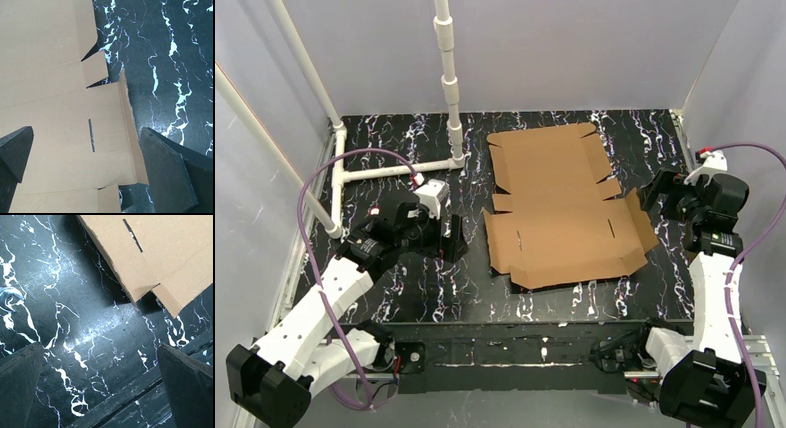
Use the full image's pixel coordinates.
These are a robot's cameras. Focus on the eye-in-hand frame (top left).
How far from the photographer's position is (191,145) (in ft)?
1.021

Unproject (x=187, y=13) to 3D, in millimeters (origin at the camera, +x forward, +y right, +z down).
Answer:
(367, 150, -172)

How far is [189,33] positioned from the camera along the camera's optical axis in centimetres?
35.7

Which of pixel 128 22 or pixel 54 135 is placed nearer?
pixel 54 135

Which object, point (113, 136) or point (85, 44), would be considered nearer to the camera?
point (113, 136)

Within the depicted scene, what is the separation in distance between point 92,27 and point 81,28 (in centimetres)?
2.7

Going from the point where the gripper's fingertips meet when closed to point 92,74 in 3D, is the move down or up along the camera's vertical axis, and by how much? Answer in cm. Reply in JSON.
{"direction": "up", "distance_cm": 8.0}

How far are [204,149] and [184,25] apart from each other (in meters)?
0.223

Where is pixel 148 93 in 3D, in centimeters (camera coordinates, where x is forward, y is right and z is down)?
(34.5, 7.3, -2.2)

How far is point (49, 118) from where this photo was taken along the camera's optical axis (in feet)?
1.224

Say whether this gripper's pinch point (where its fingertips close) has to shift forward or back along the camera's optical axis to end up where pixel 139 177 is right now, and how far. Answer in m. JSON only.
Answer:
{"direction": "forward", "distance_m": 0.166}

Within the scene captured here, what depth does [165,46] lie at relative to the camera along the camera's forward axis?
1.180ft

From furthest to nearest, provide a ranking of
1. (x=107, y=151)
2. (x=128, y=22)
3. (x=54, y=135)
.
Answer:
(x=128, y=22), (x=54, y=135), (x=107, y=151)

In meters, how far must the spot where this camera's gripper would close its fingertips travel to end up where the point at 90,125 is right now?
0.206

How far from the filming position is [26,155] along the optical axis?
0.133 metres

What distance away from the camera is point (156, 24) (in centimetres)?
37.5

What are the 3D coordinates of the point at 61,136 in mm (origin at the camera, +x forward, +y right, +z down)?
(359, -86, 57)

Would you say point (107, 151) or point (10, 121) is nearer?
point (107, 151)

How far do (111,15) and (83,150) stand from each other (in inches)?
10.96

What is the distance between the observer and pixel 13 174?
11.0cm

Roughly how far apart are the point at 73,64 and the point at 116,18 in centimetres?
12.9

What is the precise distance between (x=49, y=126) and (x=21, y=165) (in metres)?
0.253

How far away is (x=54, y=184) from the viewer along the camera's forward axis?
0.340 m

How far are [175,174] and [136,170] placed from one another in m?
0.241

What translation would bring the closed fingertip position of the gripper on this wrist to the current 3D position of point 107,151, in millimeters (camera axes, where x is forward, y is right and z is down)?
(187, 18, 59)

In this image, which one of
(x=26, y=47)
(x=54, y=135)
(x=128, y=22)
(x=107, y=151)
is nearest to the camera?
(x=107, y=151)

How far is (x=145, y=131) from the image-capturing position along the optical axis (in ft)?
0.458
